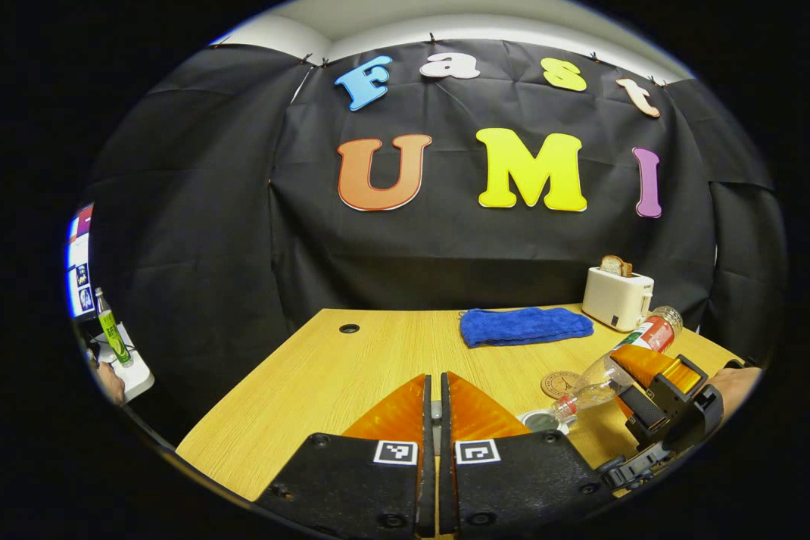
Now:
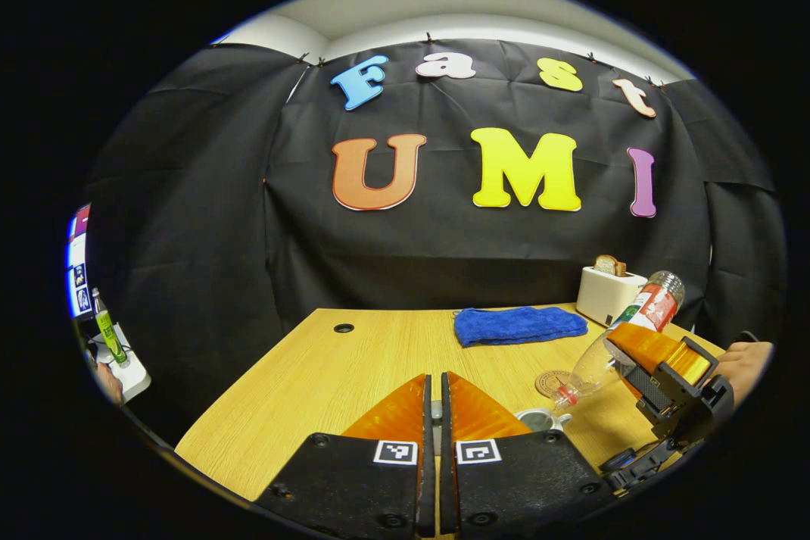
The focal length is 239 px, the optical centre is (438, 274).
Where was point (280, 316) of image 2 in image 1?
[285, 316]
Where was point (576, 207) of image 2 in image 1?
[582, 207]
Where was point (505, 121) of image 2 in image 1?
[510, 121]
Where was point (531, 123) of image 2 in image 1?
[536, 124]
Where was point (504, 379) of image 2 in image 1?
[510, 380]
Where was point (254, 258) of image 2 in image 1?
[260, 258]
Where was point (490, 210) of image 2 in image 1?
[496, 210]
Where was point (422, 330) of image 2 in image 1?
[427, 331]
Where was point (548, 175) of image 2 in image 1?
[554, 175]
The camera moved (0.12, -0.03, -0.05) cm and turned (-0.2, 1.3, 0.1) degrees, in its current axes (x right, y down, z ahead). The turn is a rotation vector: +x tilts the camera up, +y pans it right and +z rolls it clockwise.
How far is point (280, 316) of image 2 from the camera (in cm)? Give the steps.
Match in image 1: (285, 316)
Lens distortion: too large to triangulate
Estimated depth ≈ 68.0 cm
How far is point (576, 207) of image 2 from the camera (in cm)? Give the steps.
Match in image 1: (582, 207)
Lens distortion: too large to triangulate
Estimated depth ≈ 61.2 cm
